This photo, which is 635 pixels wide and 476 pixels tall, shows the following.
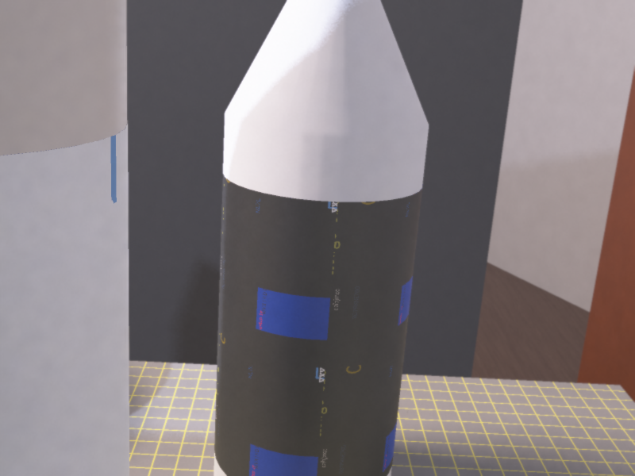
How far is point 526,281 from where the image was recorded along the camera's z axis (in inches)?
127.12

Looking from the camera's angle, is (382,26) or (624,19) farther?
(624,19)

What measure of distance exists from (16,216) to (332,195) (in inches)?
4.69

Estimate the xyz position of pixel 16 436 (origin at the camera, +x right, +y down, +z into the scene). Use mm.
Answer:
(-51, 33, 130)

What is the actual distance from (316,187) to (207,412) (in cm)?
15.3

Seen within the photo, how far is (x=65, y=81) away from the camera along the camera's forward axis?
123 mm

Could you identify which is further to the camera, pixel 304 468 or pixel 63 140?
pixel 304 468

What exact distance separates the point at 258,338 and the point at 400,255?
0.171 feet

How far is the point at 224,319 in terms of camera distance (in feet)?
0.851

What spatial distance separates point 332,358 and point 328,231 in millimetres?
42

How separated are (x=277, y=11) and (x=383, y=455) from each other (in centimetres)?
45.8

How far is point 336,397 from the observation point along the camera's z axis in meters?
0.248

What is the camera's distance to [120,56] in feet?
0.456

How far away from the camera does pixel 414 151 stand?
23.8 centimetres

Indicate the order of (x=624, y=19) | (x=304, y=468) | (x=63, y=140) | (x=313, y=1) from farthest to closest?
(x=624, y=19)
(x=304, y=468)
(x=313, y=1)
(x=63, y=140)

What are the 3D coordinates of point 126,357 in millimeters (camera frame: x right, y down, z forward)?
(-39, 25, 159)

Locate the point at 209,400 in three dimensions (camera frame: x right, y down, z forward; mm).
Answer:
(-49, 73, 350)

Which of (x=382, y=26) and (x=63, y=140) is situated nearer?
(x=63, y=140)

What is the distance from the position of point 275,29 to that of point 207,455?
16.9 centimetres

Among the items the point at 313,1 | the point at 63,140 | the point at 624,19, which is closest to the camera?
the point at 63,140

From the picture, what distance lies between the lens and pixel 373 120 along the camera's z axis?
0.226 metres

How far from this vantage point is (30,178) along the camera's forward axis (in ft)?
0.397

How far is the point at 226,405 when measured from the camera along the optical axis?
26.5 centimetres
